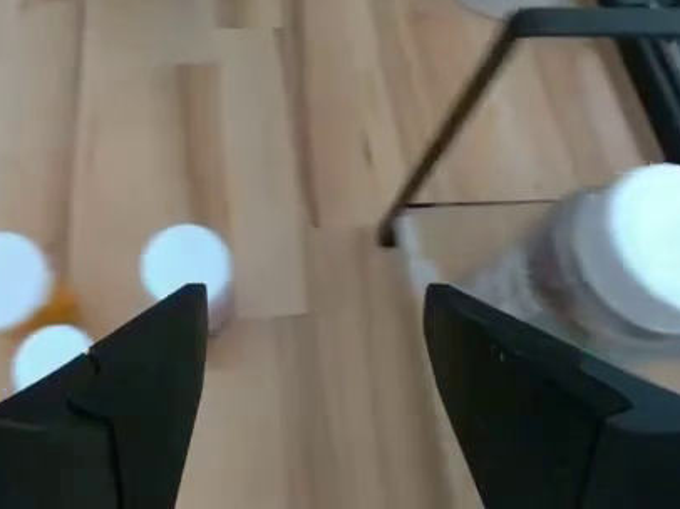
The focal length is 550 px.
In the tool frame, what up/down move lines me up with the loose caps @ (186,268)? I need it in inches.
You'd move 1.9 inches down.

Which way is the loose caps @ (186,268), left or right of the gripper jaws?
Should be left.

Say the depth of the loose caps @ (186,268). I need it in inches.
It's about 9.1 inches away.

